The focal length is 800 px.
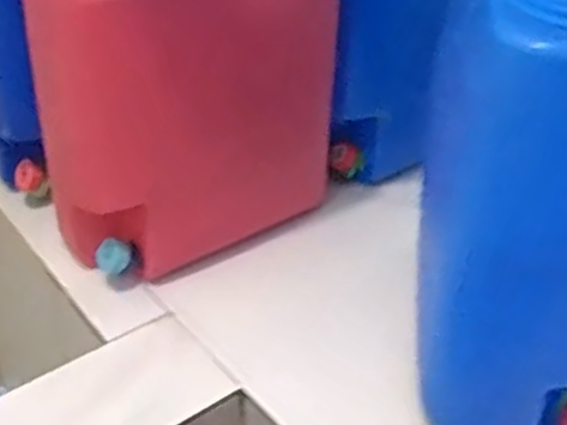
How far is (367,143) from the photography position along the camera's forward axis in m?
1.018

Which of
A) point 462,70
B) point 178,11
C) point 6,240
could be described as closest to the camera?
point 462,70

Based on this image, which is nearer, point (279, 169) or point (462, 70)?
point (462, 70)

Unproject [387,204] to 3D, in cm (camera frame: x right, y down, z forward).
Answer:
(13.1, -1.1, 101.8)

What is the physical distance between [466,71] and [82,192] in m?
0.416

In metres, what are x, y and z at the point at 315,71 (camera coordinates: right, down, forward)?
(0.035, -0.154, 0.865)

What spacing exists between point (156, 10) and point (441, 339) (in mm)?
381

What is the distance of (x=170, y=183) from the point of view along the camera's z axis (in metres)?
0.807

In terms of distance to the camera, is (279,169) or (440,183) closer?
(440,183)

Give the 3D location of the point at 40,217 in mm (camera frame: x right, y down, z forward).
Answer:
(-319, 7, 1028)

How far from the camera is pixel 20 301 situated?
46.98 inches

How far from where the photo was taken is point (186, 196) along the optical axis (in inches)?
32.51

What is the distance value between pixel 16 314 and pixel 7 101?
37.5 centimetres

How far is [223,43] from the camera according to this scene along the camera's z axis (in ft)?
2.492

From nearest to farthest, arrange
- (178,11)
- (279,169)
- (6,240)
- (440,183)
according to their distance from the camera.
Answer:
(440,183) < (178,11) < (279,169) < (6,240)

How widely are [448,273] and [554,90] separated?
0.181m

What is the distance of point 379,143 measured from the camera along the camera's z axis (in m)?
0.988

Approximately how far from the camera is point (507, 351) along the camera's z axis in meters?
0.614

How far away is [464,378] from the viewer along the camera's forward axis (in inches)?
25.38

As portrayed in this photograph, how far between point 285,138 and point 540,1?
1.284 feet

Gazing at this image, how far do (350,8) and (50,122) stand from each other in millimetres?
367

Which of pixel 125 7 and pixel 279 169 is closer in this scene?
pixel 125 7

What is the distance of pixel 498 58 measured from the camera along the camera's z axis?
0.546 meters
